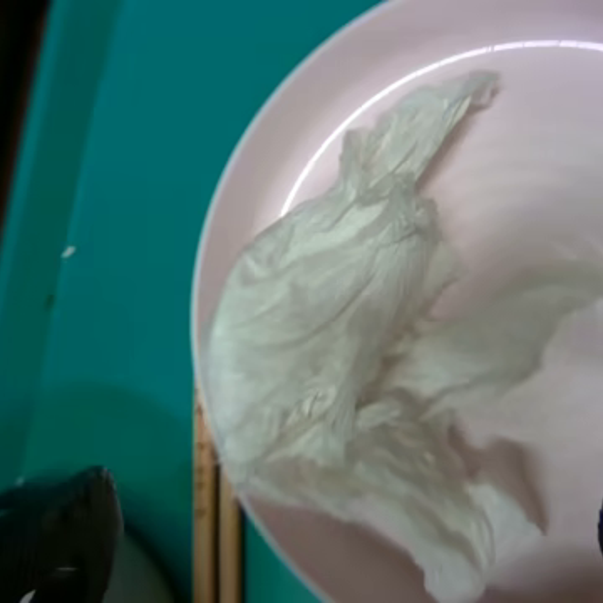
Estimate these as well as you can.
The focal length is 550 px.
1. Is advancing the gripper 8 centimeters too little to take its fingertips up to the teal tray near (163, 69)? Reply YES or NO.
YES
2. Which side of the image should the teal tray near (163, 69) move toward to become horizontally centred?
right
